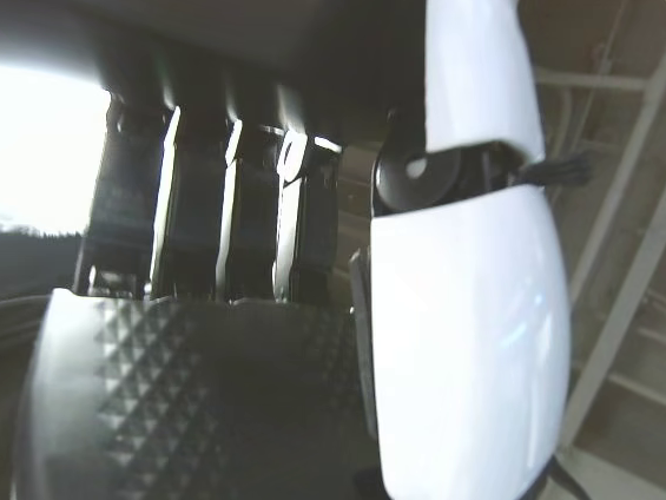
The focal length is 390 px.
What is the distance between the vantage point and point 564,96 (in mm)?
1957

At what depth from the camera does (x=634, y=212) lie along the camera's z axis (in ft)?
5.931

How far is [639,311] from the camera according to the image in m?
1.915

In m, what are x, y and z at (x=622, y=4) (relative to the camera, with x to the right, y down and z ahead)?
(1.307, -1.109, 1.802)

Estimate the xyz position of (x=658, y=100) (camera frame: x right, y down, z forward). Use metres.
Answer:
(1.263, -0.580, 1.532)

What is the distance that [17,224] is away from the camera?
381 millimetres

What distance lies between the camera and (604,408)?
2.048 m

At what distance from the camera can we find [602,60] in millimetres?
1870

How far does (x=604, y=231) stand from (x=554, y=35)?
973 millimetres

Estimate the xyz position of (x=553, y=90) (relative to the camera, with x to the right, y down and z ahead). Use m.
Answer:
(1.076, -0.778, 1.960)

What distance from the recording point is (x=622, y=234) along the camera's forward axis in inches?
72.51

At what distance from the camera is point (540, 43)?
193.7 cm

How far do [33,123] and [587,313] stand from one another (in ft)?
7.521

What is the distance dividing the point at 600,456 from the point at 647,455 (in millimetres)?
225

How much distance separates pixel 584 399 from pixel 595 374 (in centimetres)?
15.1

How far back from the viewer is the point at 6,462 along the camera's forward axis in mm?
407

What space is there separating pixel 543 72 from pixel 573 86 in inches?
6.35
